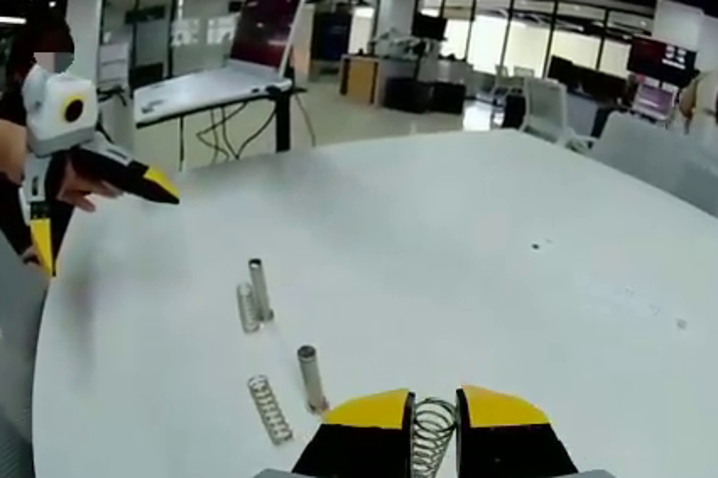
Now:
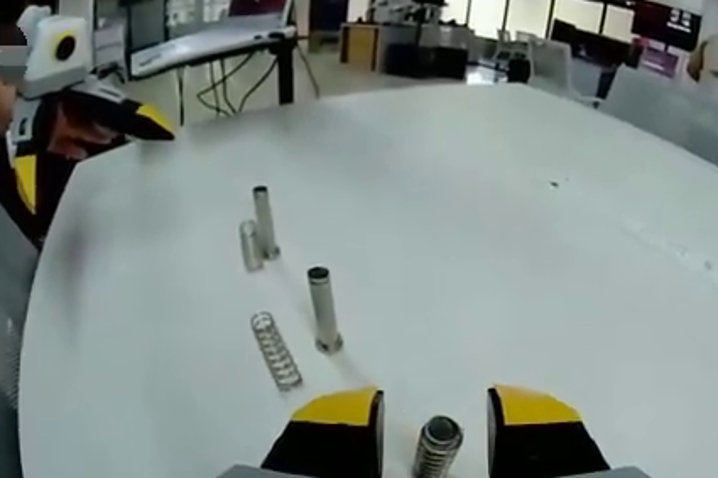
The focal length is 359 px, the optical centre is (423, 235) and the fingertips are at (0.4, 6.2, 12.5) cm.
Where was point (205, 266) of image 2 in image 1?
[205, 323]
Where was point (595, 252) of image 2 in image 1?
[572, 316]
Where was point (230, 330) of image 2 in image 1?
[228, 388]
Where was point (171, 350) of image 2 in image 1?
[176, 402]
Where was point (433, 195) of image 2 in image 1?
[418, 258]
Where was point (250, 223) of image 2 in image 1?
[247, 286]
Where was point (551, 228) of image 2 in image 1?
[531, 292]
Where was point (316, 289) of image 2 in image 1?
[305, 365]
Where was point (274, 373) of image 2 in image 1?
[269, 429]
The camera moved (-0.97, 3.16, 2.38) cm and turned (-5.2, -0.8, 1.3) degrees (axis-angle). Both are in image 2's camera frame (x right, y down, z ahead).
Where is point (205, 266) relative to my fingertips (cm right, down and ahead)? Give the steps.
In image 1: (205, 323)
Lens distortion: too large to triangulate
Estimated depth ≈ 24.4 cm
Right of the camera ≈ -17.1 cm
Down from the camera ≈ 2.4 cm
From the fingertips = (right, down, depth) - fingertips = (-17.1, 2.4, 24.4) - (0.4, 6.2, 12.5) = (-17.5, -3.8, 11.9) cm
Between the fingers? no
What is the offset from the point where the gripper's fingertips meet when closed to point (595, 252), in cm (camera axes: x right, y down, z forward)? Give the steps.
In image 1: (572, 316)
Lens distortion: too large to triangulate
Estimated depth ≈ 30.9 cm
Right of the camera ≈ 16.2 cm
Down from the camera ≈ 1.6 cm
From the fingertips = (right, down, depth) - fingertips = (16.2, 1.6, 30.9) - (0.4, 6.2, 12.5) = (15.8, -4.6, 18.4) cm
Between the fingers? no
